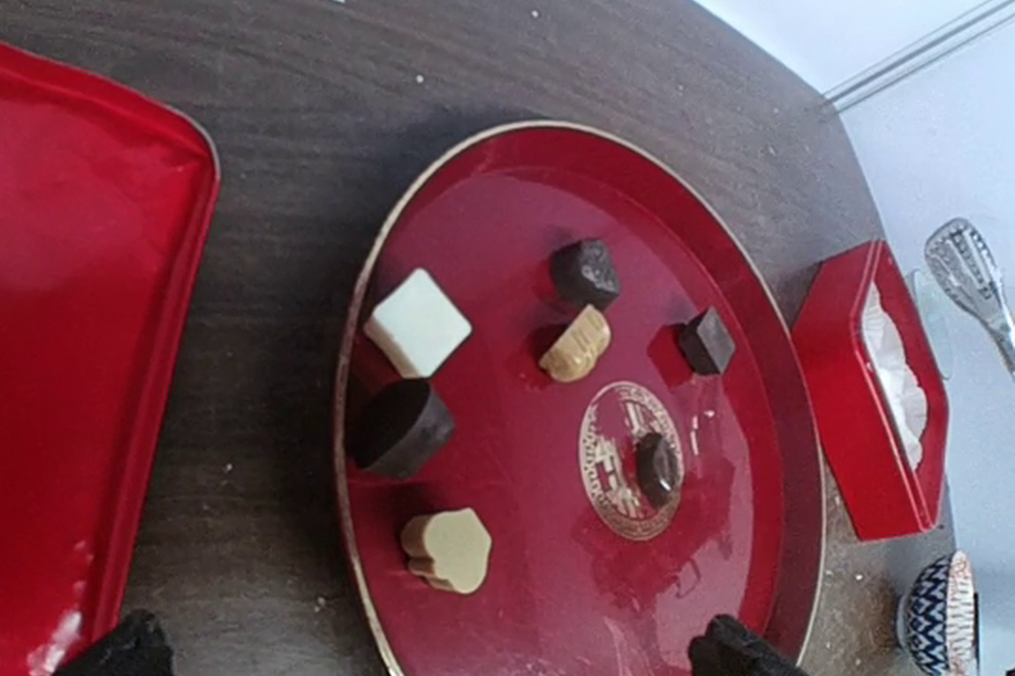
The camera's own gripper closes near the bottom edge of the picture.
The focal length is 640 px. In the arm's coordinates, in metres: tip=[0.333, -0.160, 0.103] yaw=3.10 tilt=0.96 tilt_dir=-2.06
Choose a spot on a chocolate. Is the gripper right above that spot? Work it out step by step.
Chocolate: pixel (403, 425)
Going straight down, the gripper lands at: (261, 621)
Offset right in the image ≈ 0.030 m
Offset up in the image ≈ 0.057 m
Image right, in the arm's axes = (cos(yaw), sin(yaw)) = (cos(3.10), sin(3.10)) = (-0.999, 0.042)
Image up, in the arm's axes = (-sin(yaw), cos(yaw)) = (-0.042, -0.999)
Move = offset right × image right + offset up × image up = 0.030 × (-0.999, 0.042) + 0.057 × (-0.042, -0.999) = (-0.032, -0.056) m
Goal = tip + move = (0.333, -0.160) + (-0.032, -0.056) = (0.301, -0.216) m
Length of the move = √((-0.032)² + (-0.056)²) = 0.064 m
Lined up (within 0.02 m)? 0.064 ≥ 0.02, so no
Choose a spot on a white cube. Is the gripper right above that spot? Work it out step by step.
White cube: pixel (416, 325)
Going straight down, the gripper lands at: (261, 621)
Offset right in the image ≈ 0.037 m
Offset up in the image ≈ 0.093 m
Image right, in the arm's axes = (cos(yaw), sin(yaw)) = (cos(3.10), sin(3.10)) = (-0.999, 0.042)
Image up, in the arm's axes = (-sin(yaw), cos(yaw)) = (-0.042, -0.999)
Move = offset right × image right + offset up × image up = 0.037 × (-0.999, 0.042) + 0.093 × (-0.042, -0.999) = (-0.041, -0.091) m
Goal = tip + move = (0.333, -0.160) + (-0.041, -0.091) = (0.292, -0.251) m
Length of the move = √((-0.041)² + (-0.091)²) = 0.100 m
Lined up (within 0.02 m)? 0.100 ≥ 0.02, so no
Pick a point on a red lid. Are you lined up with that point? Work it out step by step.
Red lid: pixel (8, 208)
Going straight down, the gripper lands at: (261, 621)
Offset right in the image ≈ -0.093 m
Offset up in the image ≈ 0.106 m
Image right, in the arm's axes = (cos(yaw), sin(yaw)) = (cos(3.10), sin(3.10)) = (-0.999, 0.042)
Image up, in the arm's axes = (-sin(yaw), cos(yaw)) = (-0.042, -0.999)
Move = offset right × image right + offset up × image up = -0.093 × (-0.999, 0.042) + 0.106 × (-0.042, -0.999) = (0.088, -0.110) m
Goal = tip + move = (0.333, -0.160) + (0.088, -0.110) = (0.421, -0.270) m
Length of the move = √(0.088² + (-0.110)²) = 0.141 m
Lined up (within 0.02 m)? 0.141 ≥ 0.02, so no
